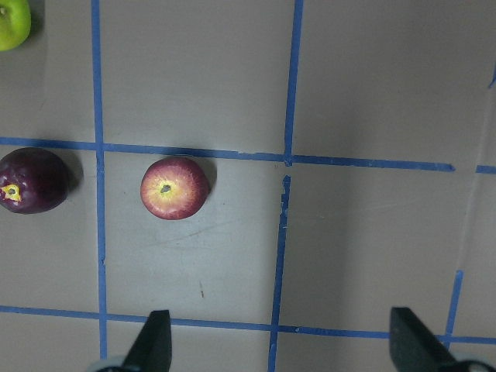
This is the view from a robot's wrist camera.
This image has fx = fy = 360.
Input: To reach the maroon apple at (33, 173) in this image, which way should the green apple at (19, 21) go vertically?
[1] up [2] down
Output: 2
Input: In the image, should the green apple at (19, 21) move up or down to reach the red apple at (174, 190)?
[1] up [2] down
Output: 2
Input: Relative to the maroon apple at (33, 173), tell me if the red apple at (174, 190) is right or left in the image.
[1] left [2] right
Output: 2
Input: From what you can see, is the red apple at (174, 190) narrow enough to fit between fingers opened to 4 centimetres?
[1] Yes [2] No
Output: 2
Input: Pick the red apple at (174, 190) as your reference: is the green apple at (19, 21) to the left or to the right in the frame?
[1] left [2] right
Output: 1
